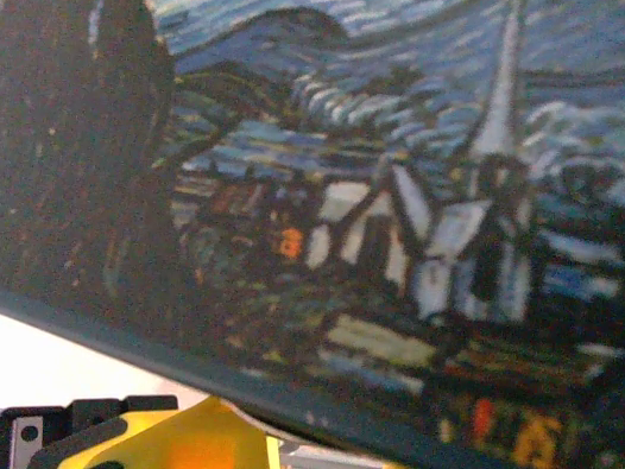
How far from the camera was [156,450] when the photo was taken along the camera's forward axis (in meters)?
0.068

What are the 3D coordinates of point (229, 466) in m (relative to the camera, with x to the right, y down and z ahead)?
(-0.011, 0.031, 0.063)

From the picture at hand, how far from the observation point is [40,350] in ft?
1.368

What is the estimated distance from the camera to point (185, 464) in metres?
0.069

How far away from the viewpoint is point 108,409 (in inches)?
7.73

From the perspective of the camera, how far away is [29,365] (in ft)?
1.463

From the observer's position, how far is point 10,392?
1.682ft

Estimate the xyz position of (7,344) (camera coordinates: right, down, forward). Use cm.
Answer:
(-29.0, 10.5, 44.7)

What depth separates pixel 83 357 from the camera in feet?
1.277

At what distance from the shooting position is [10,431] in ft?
0.576

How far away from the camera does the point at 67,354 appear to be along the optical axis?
15.67 inches
